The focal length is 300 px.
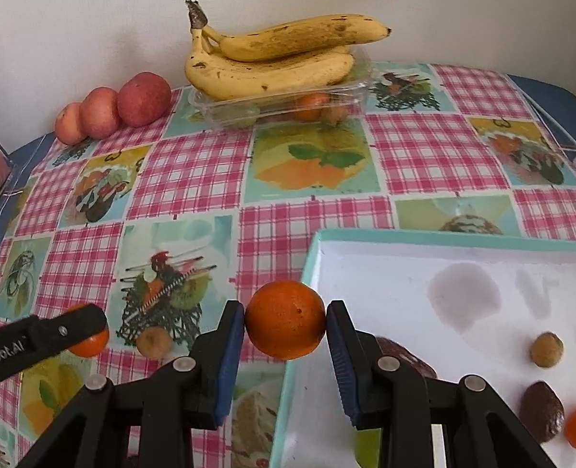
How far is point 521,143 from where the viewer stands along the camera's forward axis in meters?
0.241

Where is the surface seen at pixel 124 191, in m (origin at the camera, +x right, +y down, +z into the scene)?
(-0.177, -0.046, 0.282)

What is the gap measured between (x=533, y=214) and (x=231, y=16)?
1.351 feet

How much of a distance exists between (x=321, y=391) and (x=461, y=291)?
11.7 centimetres

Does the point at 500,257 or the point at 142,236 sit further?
the point at 142,236

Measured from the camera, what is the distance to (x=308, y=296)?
0.113 m

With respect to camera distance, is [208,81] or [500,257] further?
[208,81]

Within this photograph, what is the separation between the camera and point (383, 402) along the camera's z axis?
0.064 metres

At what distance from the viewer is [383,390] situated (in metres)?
0.068

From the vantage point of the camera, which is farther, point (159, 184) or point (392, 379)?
point (159, 184)

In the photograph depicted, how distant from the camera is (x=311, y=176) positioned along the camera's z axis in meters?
0.247

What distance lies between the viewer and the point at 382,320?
18.0 centimetres

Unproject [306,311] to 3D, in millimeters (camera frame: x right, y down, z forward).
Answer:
(7, 29, 108)

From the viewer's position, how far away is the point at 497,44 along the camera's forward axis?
28.8 cm

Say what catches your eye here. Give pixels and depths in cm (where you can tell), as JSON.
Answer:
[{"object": "dark brown fruit", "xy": [542, 410]}, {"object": "white tray", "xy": [452, 235], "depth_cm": 17.4}, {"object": "small brown fruit", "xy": [546, 350]}, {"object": "clear plastic box", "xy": [231, 115]}]

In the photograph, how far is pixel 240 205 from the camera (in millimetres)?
242

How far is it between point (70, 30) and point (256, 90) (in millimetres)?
369

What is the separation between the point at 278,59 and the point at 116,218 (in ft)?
0.776
